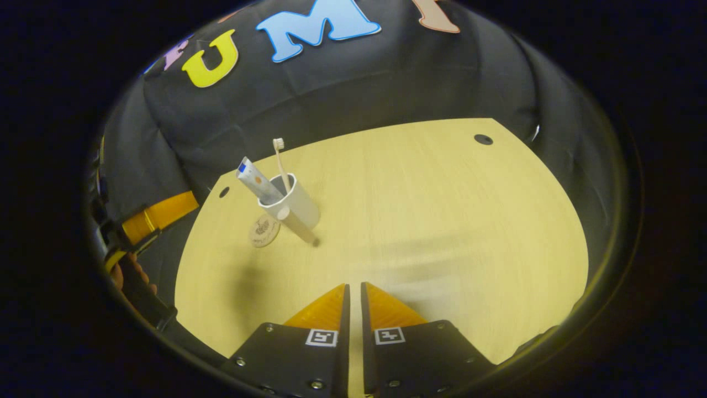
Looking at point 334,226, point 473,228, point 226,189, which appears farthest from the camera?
point 226,189

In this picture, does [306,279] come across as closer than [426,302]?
No

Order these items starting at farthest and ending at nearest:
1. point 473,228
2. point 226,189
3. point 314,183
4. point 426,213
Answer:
point 226,189, point 314,183, point 426,213, point 473,228

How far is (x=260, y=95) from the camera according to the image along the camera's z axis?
1.410 feet

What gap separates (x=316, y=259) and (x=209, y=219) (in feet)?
1.582

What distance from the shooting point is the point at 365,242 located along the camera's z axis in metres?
0.277

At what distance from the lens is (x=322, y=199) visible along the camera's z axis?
371 millimetres

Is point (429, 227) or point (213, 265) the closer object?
point (429, 227)

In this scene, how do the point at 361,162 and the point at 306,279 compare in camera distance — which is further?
the point at 361,162

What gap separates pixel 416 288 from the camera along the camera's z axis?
20.6cm

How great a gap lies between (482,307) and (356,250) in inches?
8.75

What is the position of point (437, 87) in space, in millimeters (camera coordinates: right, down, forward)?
(257, -406, 391)

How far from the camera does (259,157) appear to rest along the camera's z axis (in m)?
0.638

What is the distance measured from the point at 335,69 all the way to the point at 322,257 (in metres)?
0.548

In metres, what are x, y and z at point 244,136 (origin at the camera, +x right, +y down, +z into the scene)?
(-0.430, -0.297, 0.556)

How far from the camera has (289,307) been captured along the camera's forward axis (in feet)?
0.752

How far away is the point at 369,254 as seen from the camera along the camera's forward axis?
261 millimetres

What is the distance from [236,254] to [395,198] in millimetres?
384

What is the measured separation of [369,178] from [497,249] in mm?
291

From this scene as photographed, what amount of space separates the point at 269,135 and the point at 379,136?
15.60 inches

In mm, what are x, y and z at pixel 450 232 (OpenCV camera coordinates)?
(149, 52, 244)

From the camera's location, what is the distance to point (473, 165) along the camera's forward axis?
1.027 ft

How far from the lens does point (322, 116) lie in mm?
503
